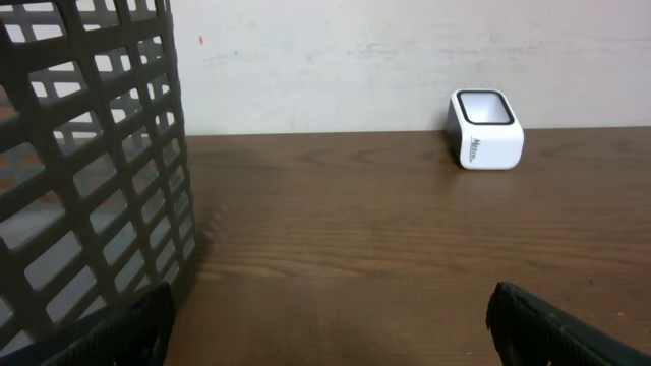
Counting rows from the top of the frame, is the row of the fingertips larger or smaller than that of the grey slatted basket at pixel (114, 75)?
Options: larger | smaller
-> larger
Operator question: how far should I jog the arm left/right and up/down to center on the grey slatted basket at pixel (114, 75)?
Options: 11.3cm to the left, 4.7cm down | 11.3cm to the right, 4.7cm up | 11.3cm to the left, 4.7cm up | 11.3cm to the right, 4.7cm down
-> 11.3cm to the left, 4.7cm up
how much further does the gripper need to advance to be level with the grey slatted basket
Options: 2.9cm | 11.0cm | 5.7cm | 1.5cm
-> 11.0cm
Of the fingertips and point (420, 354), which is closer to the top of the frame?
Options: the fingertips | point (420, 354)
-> the fingertips
